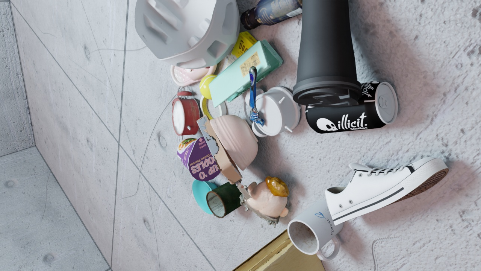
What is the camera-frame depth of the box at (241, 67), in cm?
77.0
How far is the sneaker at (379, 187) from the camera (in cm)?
63.5
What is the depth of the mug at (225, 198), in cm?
102.1
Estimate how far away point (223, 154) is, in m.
0.85
